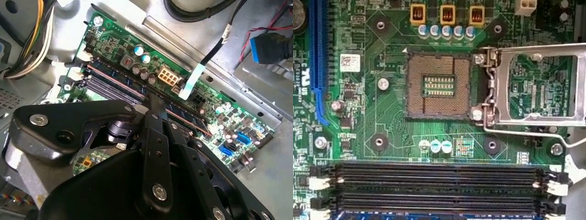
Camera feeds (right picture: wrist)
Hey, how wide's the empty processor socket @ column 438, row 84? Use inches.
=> 1.5 inches
